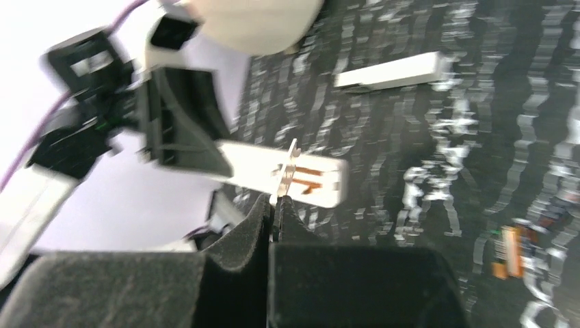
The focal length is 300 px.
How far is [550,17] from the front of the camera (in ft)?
0.879

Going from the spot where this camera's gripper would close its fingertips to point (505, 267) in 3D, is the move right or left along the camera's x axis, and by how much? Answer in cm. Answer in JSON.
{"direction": "right", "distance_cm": 20.2}

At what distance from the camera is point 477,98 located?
12.23 inches

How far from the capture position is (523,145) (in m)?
0.272

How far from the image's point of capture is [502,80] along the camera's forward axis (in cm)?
29.3

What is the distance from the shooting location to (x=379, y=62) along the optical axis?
42.7 cm

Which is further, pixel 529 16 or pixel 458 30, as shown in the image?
pixel 458 30

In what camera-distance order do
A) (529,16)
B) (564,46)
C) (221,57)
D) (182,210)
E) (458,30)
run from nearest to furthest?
1. (564,46)
2. (529,16)
3. (458,30)
4. (221,57)
5. (182,210)

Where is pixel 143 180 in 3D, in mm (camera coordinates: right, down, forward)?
(-374, 35, 754)

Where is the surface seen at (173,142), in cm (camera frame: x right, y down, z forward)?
(-11.6, -2.4, 29.3)

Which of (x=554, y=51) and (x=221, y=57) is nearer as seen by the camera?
(x=554, y=51)

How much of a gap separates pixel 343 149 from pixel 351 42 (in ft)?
0.583

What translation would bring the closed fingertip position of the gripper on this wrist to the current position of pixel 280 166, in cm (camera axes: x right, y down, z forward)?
(0.0, -1.8, 9.5)

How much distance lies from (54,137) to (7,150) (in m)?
0.435

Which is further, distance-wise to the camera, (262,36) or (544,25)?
(262,36)

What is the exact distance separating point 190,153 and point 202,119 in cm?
4.4

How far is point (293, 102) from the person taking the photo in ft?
1.957

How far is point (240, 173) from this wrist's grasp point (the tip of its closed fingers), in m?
0.127

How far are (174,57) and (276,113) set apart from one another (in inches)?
13.73

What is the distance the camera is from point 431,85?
13.98 inches

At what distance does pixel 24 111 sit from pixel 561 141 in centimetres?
85.2

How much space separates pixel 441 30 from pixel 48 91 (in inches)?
28.78

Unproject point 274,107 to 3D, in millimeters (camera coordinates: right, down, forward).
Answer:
(-35, -131, 655)

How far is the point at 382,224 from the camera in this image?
38.6 centimetres

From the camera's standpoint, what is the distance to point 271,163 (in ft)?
0.816

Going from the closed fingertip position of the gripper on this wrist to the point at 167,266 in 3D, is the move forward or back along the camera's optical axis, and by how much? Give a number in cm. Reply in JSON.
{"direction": "back", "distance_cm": 11.7}

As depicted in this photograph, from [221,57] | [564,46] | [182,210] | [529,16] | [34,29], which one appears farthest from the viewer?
[182,210]
